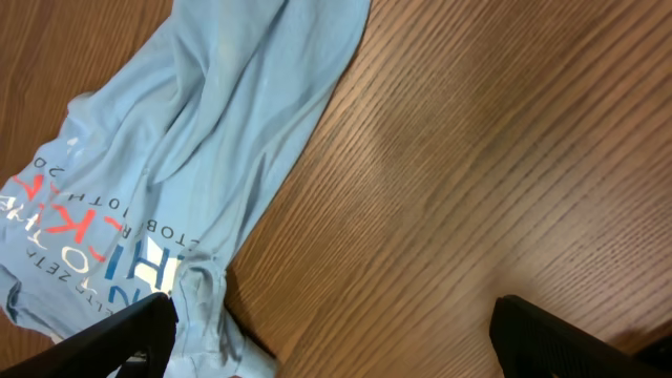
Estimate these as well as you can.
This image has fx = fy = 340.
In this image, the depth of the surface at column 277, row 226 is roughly 31.2 cm.
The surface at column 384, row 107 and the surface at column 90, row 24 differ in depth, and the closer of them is the surface at column 384, row 107.
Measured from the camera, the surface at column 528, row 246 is 26.1 cm away.
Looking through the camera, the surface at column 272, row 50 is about 26.1 cm away.
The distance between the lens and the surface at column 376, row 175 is 27.5 cm.
